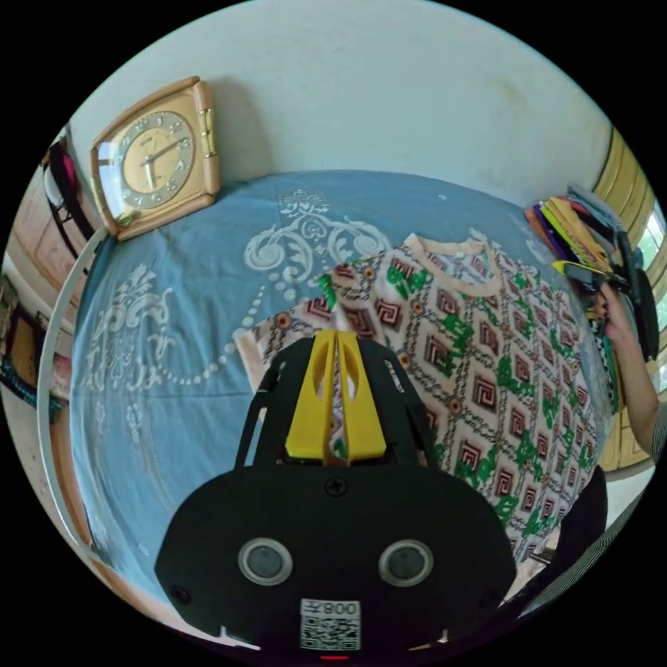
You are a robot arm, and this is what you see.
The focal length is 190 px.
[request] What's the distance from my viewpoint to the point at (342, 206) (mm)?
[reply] Around 409 mm.
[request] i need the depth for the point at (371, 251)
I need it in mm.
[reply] Around 352 mm.
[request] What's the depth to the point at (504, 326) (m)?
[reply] Around 0.297 m.
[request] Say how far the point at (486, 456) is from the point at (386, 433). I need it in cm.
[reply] Around 28.0 cm.
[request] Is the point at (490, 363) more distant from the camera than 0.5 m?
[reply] No.
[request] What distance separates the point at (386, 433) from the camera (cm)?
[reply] Around 6.6 cm.
